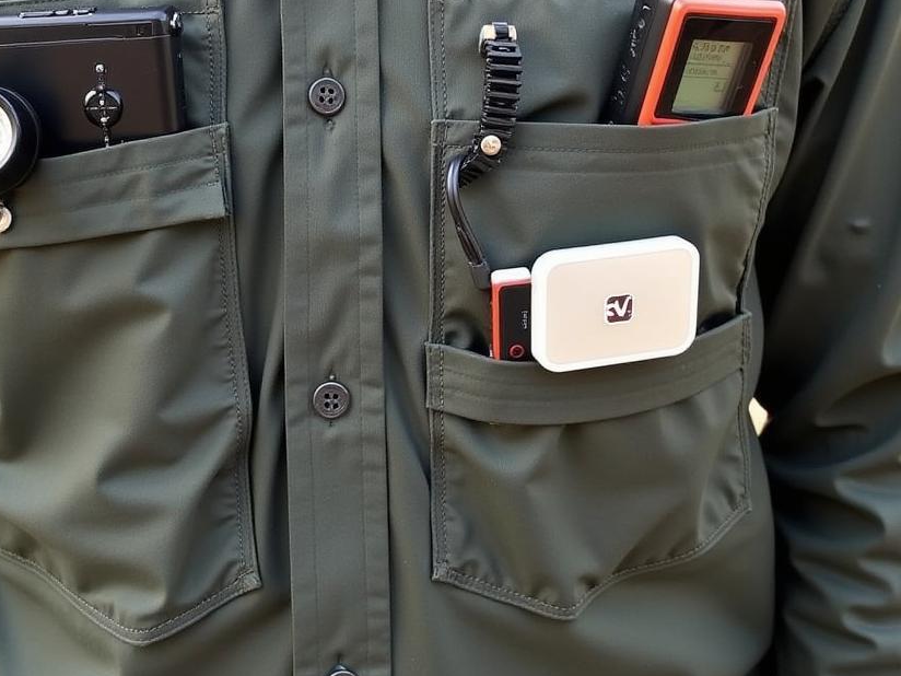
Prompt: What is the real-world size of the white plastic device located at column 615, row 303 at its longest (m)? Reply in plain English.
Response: Measured end to end, the white plastic device located at column 615, row 303 is approximately 0.062 meters.

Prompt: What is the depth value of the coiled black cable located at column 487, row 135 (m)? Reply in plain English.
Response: The coiled black cable located at column 487, row 135 sits 0.593 meters from the camera.

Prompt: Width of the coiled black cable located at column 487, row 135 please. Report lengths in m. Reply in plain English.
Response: In reality, the coiled black cable located at column 487, row 135 is 0.013 meters wide.

